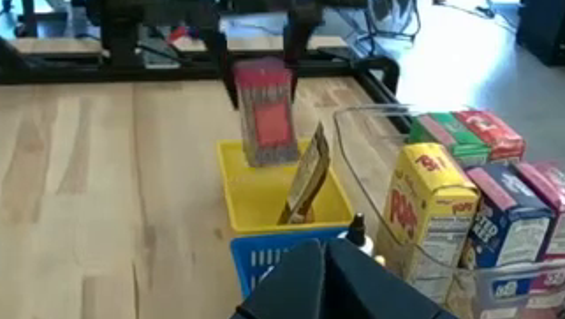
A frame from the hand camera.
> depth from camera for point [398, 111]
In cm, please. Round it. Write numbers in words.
eighty-three centimetres
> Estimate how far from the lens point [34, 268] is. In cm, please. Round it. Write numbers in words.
fifty-one centimetres
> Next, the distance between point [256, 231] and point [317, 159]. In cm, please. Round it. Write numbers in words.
nine centimetres
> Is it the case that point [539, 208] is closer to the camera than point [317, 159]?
yes
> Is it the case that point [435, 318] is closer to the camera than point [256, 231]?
yes
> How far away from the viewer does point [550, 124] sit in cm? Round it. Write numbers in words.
two hundred seventy-one centimetres
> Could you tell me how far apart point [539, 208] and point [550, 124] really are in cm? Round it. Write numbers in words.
two hundred fifty-four centimetres
